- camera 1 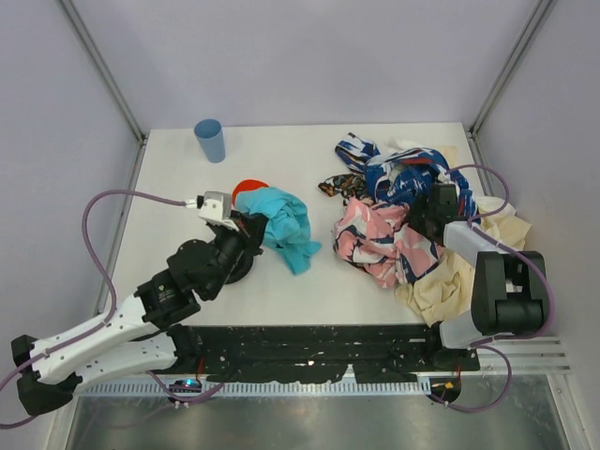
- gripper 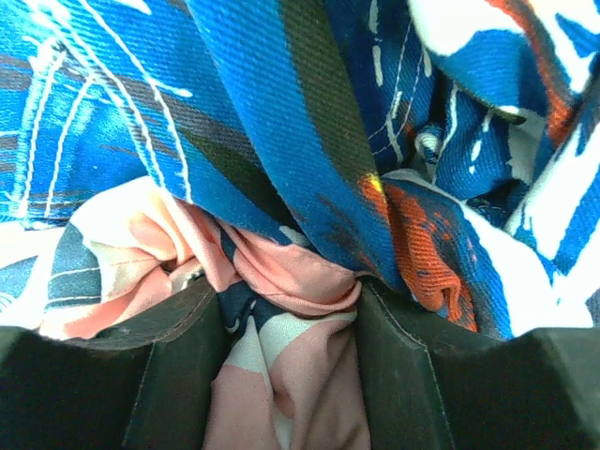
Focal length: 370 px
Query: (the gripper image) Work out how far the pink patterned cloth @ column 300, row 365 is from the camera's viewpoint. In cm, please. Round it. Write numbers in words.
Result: Ten centimetres.
